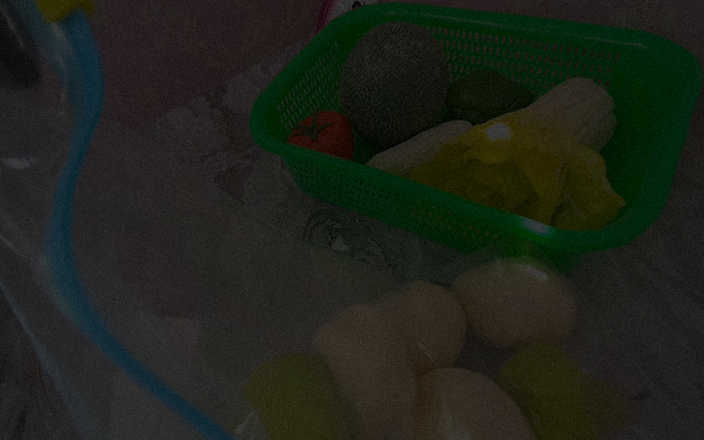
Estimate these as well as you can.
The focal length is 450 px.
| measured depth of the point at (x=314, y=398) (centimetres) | 25.8 |
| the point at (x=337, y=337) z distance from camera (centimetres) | 29.4 |
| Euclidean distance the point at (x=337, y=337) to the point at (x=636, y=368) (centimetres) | 25.3 |
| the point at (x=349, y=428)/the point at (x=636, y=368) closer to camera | point at (x=349, y=428) |
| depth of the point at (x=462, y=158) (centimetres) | 42.2 |
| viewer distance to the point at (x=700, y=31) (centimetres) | 48.5 |
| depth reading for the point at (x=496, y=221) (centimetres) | 36.9 |
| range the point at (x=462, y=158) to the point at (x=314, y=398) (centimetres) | 24.9 |
